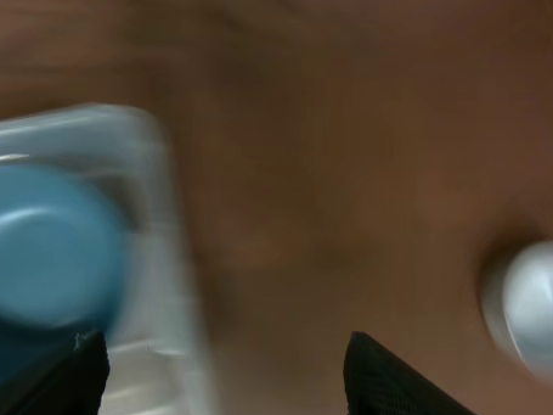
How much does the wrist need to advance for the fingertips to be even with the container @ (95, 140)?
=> In the pointing direction, the distance still to close between the jaws and the container @ (95, 140) is 316 millimetres.
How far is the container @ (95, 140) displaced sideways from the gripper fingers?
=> The left/right displacement of the container @ (95, 140) relative to the tool tip is 127 millimetres left.
